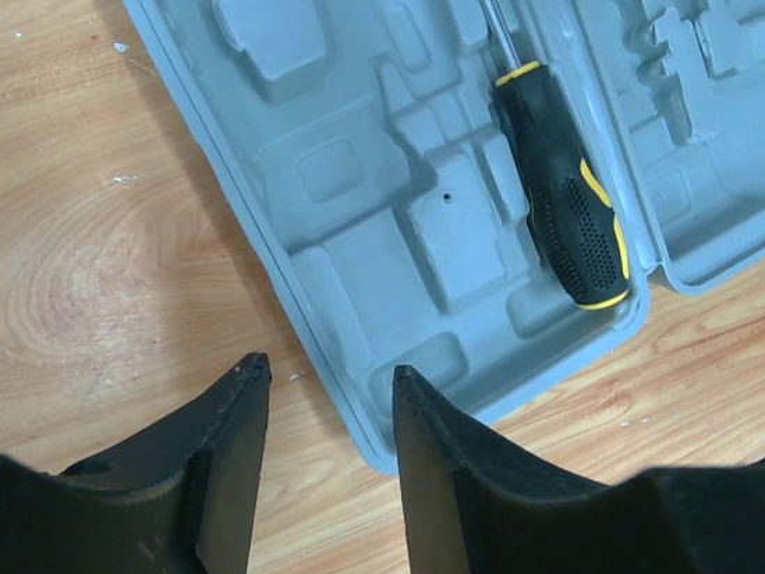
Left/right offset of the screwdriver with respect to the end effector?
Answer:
right: 8.1 centimetres
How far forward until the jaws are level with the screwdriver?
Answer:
5.6 centimetres
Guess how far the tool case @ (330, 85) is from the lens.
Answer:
17.6 centimetres
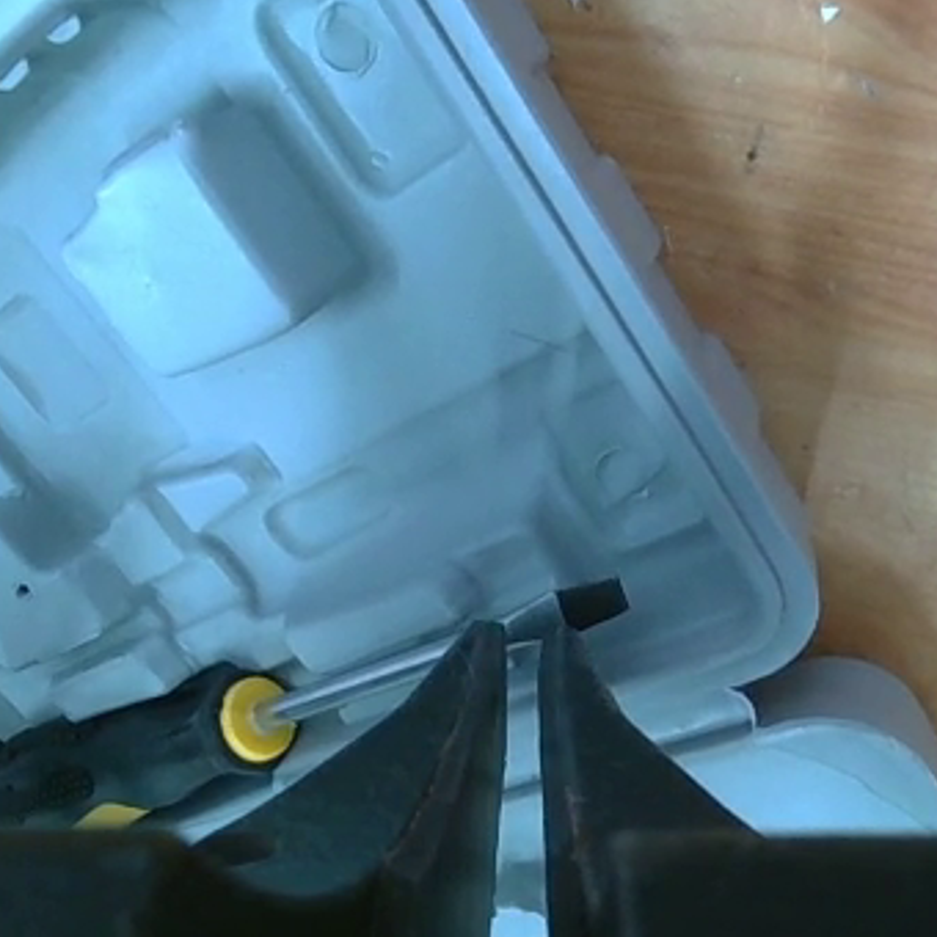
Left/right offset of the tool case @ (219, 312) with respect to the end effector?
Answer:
left: 3.9 centimetres
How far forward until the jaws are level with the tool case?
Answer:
2.9 centimetres
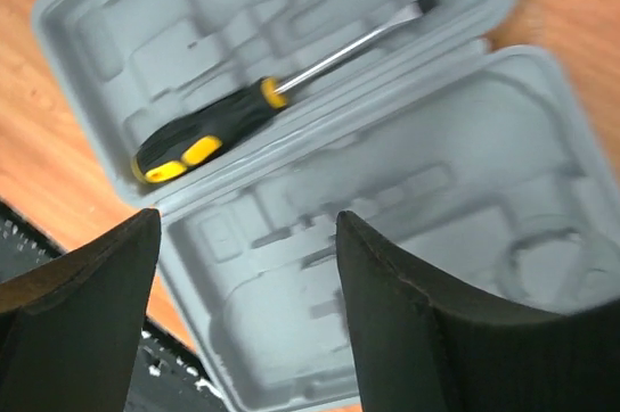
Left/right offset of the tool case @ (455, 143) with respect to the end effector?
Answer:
right: 8.6 centimetres
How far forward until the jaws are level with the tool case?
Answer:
4.5 centimetres
